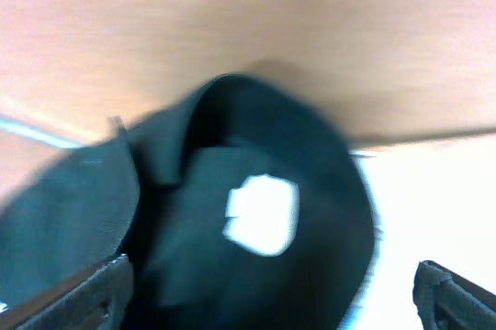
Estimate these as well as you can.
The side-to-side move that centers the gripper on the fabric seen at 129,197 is 2.7 inches to the left.
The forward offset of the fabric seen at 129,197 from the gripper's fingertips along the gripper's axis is 1.9 inches.
